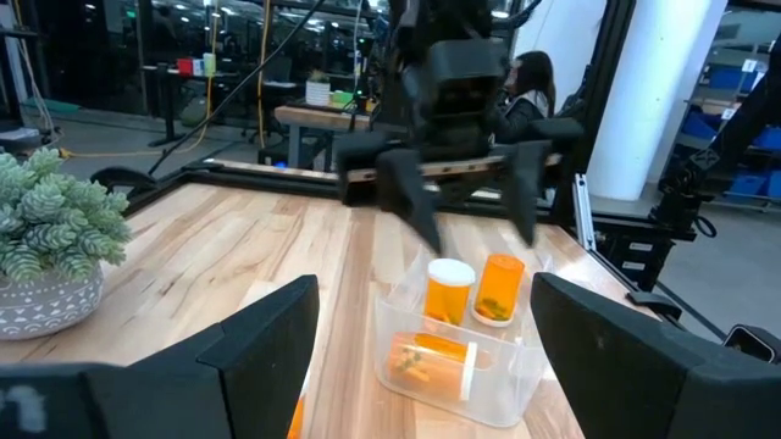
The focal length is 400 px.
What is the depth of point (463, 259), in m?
0.597
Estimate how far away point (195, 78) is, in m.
3.694
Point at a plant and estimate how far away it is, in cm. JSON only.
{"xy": [64, 227], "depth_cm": 30.2}
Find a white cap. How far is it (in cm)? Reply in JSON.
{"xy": [452, 272], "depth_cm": 38.7}
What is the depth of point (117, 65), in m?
3.741
